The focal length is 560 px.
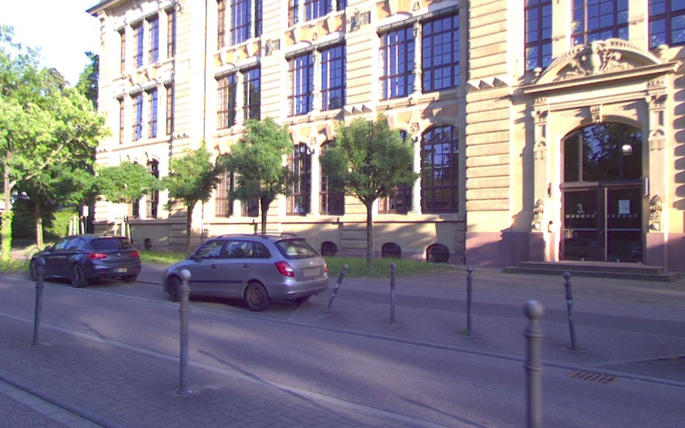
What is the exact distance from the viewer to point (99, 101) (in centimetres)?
3764

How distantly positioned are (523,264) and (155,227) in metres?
22.5

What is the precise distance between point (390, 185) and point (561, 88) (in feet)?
23.1

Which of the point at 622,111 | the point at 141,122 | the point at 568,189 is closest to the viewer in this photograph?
the point at 622,111

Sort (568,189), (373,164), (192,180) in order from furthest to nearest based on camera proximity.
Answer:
(192,180)
(568,189)
(373,164)

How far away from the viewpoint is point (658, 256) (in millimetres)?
17432

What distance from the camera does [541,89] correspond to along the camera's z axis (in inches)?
787

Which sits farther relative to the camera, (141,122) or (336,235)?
(141,122)

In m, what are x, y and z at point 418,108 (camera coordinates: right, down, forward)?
(3.16, -4.27, 23.70)

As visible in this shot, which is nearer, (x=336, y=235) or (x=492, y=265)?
(x=492, y=265)

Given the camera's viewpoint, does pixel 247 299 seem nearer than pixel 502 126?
Yes

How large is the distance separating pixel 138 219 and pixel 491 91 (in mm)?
23041

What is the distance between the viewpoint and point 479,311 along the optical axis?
35.0 feet

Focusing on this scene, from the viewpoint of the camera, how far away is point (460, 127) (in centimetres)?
2237

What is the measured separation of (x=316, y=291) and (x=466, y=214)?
11.9m

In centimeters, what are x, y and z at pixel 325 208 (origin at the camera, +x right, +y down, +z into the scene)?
(-92, -27, 2790)

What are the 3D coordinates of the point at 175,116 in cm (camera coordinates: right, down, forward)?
(-982, -558, 3218)

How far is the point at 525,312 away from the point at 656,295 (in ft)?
15.8

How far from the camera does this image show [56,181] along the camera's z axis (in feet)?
110

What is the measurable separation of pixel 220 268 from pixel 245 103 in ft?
83.9

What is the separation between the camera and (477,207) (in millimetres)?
21324

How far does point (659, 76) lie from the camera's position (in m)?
18.0

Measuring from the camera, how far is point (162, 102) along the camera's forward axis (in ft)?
110
